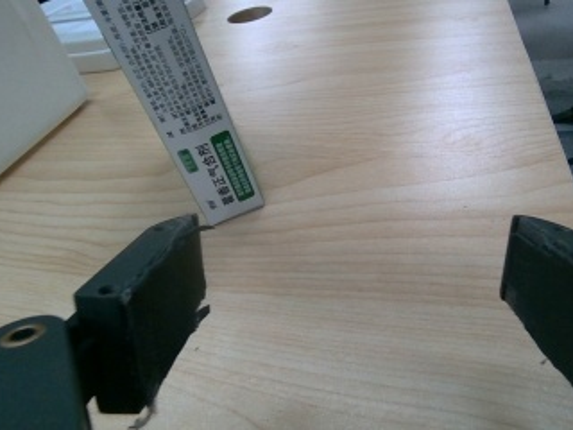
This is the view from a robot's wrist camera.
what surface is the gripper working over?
It's over a light tabletop with a wood-grain finish.

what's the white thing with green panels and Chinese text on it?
It's a slim product box, apparently packaging for a medicine.

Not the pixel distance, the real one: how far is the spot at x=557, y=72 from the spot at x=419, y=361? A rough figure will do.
166 cm.

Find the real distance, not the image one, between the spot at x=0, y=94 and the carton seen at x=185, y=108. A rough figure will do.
18 cm.

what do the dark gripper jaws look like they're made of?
They look like dark plastic or rubber, with some wear on the edges.

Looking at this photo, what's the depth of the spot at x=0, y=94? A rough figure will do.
26 cm.

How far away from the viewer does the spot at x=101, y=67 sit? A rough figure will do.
38 cm.

